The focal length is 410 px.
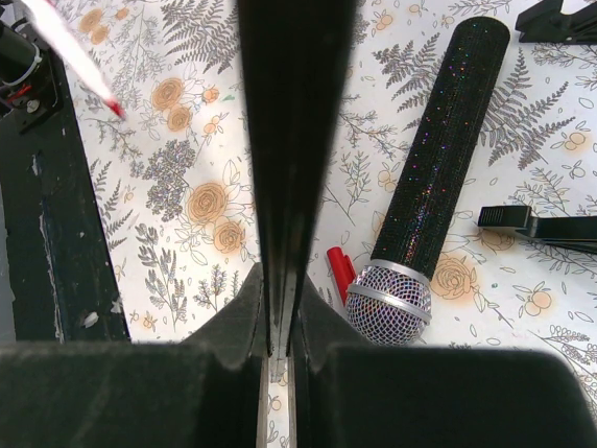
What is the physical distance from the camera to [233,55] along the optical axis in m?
0.41

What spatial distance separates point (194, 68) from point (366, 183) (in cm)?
23.4

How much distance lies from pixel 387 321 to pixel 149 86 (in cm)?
35.9

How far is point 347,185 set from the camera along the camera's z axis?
31.4cm

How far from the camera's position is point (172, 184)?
1.239 ft

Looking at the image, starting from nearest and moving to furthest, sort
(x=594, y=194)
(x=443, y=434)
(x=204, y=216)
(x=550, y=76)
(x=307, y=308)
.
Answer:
(x=443, y=434) → (x=307, y=308) → (x=594, y=194) → (x=550, y=76) → (x=204, y=216)

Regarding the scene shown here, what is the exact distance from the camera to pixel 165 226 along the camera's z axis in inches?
14.32

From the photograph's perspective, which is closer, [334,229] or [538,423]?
[538,423]

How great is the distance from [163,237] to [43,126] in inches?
10.33

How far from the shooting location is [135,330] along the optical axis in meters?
0.34

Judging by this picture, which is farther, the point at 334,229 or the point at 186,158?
the point at 186,158

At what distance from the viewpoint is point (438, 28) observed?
33.2cm

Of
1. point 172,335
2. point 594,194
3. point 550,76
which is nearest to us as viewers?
point 594,194

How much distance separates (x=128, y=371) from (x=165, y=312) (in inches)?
12.65

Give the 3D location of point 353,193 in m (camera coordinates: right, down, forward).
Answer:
(0.041, -0.023, 0.310)

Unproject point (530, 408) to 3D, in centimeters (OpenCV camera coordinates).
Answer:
(1.8, 1.4, 3.2)

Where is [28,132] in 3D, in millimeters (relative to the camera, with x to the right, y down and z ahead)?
(-335, -114, 492)

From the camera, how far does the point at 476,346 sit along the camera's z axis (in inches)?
9.81

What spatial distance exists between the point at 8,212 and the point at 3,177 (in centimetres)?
5.7

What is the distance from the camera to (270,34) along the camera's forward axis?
0.129 ft

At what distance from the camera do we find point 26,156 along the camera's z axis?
477 mm

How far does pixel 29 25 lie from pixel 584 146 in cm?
66.9
